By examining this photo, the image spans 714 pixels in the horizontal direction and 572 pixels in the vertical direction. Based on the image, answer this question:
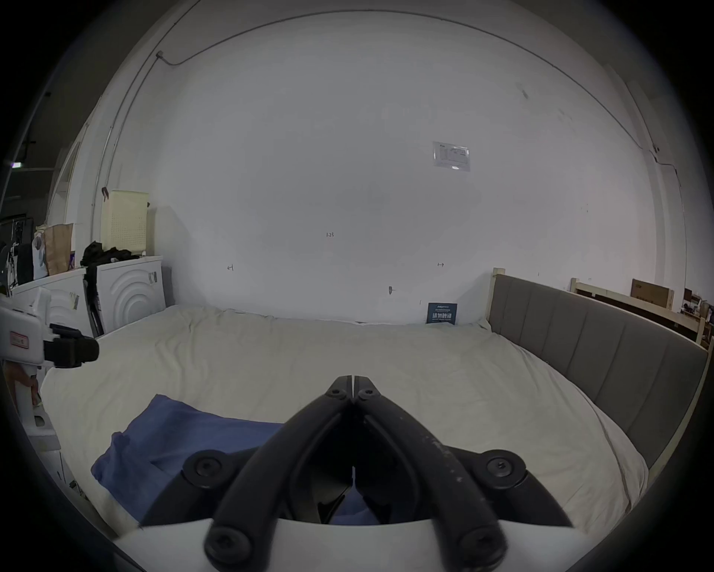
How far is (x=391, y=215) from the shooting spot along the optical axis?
106.4 cm

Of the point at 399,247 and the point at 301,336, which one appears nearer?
the point at 301,336

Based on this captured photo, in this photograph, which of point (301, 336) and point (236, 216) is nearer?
point (301, 336)

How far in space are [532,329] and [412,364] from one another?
0.515 m

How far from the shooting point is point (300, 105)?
95.7cm

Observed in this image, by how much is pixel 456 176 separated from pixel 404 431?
1.274 m

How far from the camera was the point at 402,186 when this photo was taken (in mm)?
1032

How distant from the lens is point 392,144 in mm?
989

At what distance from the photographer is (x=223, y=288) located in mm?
1185

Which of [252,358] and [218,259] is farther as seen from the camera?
[218,259]

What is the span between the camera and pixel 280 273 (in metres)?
1.146

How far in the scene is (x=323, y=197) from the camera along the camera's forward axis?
106.5 centimetres

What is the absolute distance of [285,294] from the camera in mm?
1164

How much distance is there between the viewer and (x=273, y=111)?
3.173 feet

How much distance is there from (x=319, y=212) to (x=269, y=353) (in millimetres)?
753

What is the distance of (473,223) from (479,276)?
0.304 meters

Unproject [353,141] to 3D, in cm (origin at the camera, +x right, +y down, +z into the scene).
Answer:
(-2.1, -80.8, 99.7)

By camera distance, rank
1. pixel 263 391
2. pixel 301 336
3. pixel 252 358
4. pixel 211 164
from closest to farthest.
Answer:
1. pixel 263 391
2. pixel 252 358
3. pixel 301 336
4. pixel 211 164

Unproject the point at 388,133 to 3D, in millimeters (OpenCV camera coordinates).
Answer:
(173, -862, 977)

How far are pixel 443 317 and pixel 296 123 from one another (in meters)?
1.447

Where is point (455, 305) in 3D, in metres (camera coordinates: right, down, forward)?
(0.565, 0.106, 1.123)

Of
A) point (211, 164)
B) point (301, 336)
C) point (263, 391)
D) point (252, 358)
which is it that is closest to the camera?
point (263, 391)

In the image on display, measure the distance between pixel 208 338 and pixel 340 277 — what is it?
724mm
